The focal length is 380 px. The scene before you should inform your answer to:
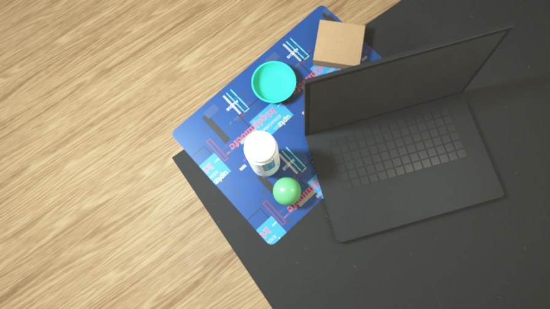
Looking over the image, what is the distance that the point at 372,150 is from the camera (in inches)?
31.02

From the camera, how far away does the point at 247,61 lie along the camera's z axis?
1.583 m

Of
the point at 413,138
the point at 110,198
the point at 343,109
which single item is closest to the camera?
the point at 343,109

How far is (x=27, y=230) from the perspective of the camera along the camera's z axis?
1.463 meters

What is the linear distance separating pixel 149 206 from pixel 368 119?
0.993m

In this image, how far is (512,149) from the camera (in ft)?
2.589

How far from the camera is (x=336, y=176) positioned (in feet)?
2.558

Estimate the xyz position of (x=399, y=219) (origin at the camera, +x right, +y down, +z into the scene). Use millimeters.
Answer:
(251, 130, 755)

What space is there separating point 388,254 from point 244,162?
0.351 m

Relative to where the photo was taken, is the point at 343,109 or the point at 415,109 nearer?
the point at 343,109

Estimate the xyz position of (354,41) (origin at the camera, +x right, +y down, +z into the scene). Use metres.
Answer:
(0.176, -0.249, 0.830)

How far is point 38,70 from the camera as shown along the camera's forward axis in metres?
1.617

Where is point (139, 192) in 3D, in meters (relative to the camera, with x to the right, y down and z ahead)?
(-0.532, 0.151, 1.477)

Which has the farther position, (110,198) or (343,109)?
(110,198)

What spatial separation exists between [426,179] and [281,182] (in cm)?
29.8

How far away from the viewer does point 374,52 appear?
85.2 cm

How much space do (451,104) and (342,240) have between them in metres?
0.374

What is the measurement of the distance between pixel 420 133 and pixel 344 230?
260mm

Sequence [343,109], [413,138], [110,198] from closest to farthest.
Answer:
[343,109], [413,138], [110,198]

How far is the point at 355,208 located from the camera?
30.05 inches

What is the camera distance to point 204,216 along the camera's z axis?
4.743 ft

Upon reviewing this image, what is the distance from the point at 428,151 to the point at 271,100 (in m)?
0.349
